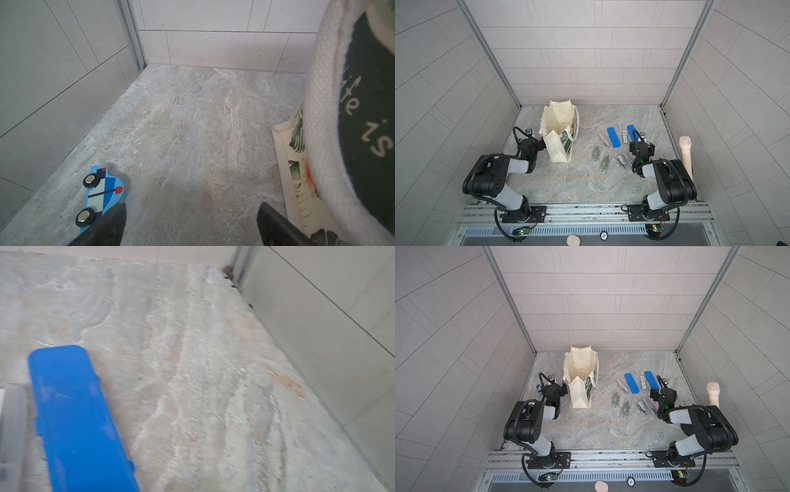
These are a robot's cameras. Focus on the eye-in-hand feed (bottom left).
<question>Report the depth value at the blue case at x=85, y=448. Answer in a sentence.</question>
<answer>That's 0.150 meters.</answer>
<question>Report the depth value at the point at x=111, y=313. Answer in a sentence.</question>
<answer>That's 0.294 meters.</answer>
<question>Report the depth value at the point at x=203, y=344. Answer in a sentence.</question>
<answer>That's 0.303 meters.</answer>
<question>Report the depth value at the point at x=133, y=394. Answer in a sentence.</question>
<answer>That's 0.216 meters.</answer>
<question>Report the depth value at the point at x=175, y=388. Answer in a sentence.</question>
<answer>That's 0.237 meters.</answer>
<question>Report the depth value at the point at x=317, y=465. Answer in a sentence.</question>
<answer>That's 0.226 meters.</answer>
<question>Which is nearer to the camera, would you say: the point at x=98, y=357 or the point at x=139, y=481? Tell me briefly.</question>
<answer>The point at x=139, y=481.</answer>
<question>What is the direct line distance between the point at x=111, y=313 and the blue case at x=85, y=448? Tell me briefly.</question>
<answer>About 0.187 meters.</answer>
